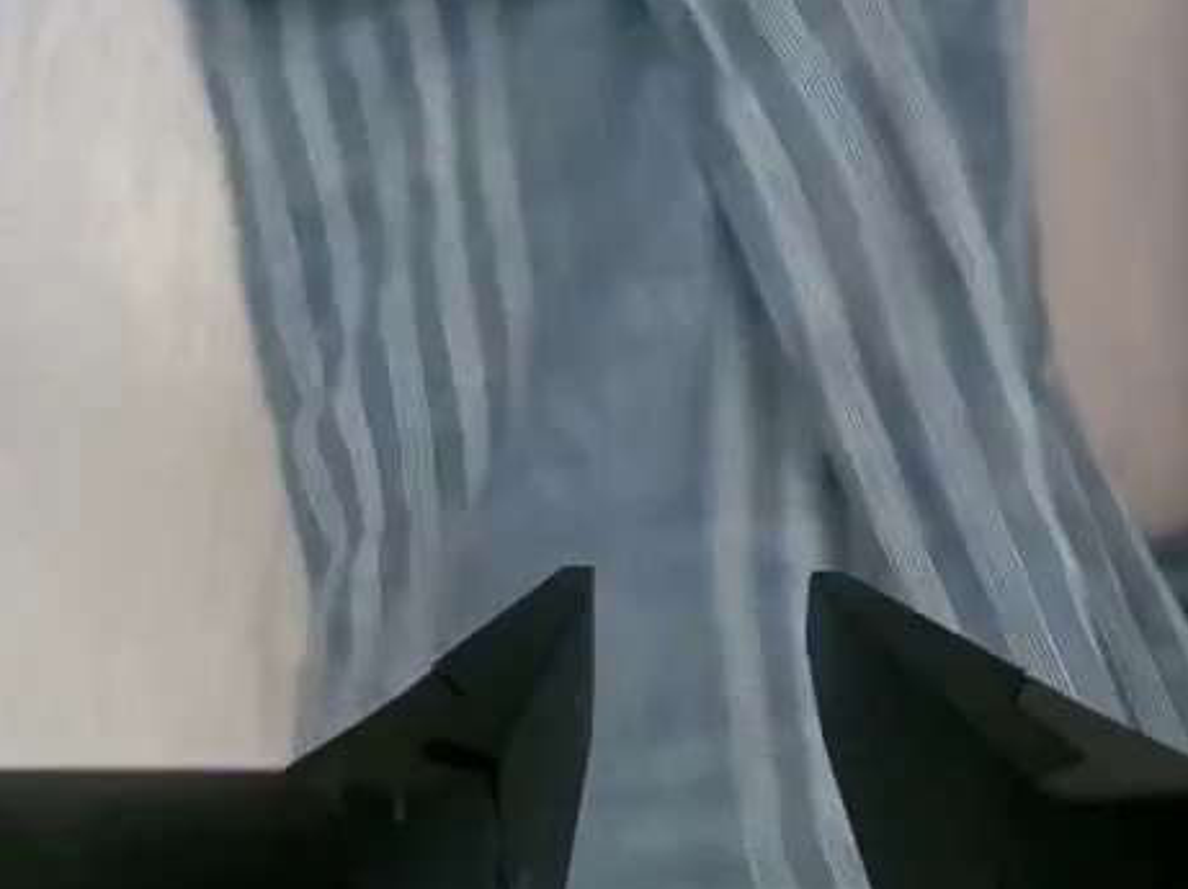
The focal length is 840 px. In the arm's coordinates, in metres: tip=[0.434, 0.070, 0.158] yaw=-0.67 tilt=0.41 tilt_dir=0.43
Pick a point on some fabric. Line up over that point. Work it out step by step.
Fabric: at (642, 238)
Going straight down, the gripper lands at: (595, 545)
Gap right in the picture ~ 0.012 m
Gap up in the picture ~ 0.073 m
Picture right, in the arm's axes = (cos(yaw), sin(yaw)) = (cos(-0.67), sin(-0.67)) = (0.784, -0.621)
Picture up, in the arm's axes = (-sin(yaw), cos(yaw)) = (0.621, 0.784)
Move = gap right * picture right + gap up * picture up = 0.012 * (0.784, -0.621) + 0.073 * (0.621, 0.784) = (0.055, 0.050) m
Goal = tip + move = (0.434, 0.070) + (0.055, 0.050) = (0.489, 0.120) m
Distance to move = sqrt(0.055**2 + 0.050**2) = 0.074 m
Already lined up (within 0.02 m)? 0.074 >= 0.02, so no
